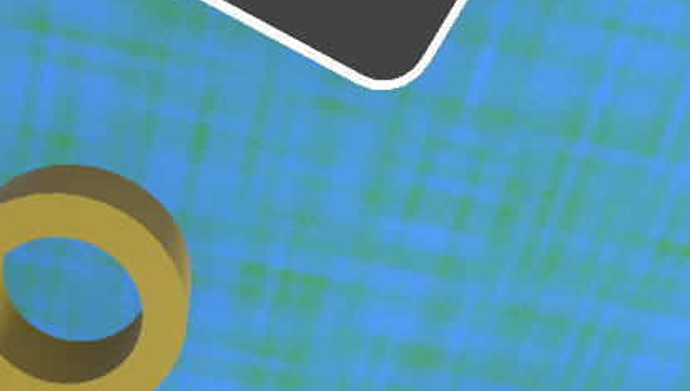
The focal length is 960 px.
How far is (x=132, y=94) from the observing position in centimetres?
19.0

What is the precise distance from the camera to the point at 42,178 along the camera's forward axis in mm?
184

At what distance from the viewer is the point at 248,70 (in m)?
0.191

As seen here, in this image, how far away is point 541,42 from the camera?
195 mm

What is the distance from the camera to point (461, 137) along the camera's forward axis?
20.0cm

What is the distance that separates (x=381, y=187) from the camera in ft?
0.661

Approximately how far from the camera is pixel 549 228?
208mm

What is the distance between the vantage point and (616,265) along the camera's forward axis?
0.212m
